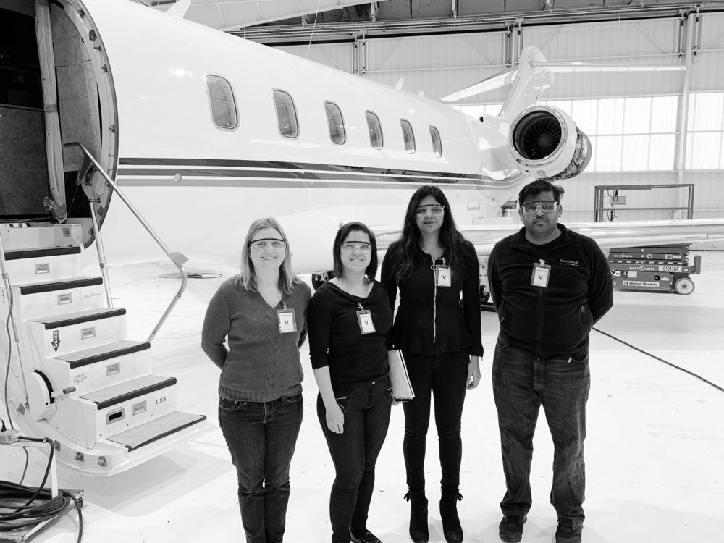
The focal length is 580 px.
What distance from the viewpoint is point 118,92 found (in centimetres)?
448

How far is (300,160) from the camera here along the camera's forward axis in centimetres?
637

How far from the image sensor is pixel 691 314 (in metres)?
10.1

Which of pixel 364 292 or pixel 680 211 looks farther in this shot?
pixel 680 211

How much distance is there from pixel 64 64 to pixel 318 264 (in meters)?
3.51

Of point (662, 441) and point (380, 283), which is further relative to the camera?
point (662, 441)

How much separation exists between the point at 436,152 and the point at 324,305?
279 inches

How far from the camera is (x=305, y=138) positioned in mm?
6457

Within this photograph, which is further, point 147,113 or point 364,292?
point 147,113

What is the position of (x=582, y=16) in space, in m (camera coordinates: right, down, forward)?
(7.80, -9.03, 20.61)

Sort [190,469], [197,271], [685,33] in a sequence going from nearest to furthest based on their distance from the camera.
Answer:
[190,469] < [197,271] < [685,33]

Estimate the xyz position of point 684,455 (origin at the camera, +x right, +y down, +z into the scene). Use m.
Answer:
(2.43, 1.38, 4.39)

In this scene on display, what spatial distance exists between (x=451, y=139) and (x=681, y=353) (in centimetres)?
490

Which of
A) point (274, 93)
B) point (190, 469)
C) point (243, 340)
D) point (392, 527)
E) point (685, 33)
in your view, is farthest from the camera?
point (685, 33)

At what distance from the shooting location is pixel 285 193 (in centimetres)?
623

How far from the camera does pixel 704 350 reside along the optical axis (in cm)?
755

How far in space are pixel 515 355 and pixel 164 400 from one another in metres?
2.58

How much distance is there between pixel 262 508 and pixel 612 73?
2280 centimetres

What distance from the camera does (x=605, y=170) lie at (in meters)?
22.6

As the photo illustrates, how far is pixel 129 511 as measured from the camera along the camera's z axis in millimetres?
3652

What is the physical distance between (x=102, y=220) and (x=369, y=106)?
429 cm

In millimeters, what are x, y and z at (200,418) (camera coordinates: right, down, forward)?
(-1183, 1072, 4258)

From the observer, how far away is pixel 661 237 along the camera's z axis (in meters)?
8.44
